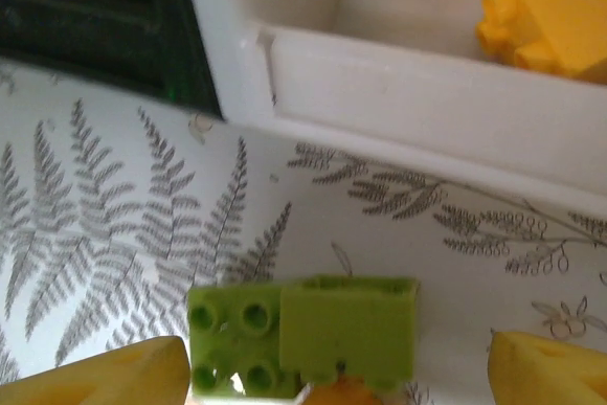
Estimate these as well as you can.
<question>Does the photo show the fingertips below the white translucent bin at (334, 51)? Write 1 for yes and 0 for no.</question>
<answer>1</answer>
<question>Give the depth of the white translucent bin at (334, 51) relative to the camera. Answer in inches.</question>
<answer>3.3 in</answer>
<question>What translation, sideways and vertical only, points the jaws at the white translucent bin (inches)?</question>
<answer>0.0 in left, then 2.5 in up</answer>
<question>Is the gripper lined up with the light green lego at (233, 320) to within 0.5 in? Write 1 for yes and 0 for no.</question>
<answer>0</answer>
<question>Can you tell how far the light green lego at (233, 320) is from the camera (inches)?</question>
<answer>4.4 in</answer>
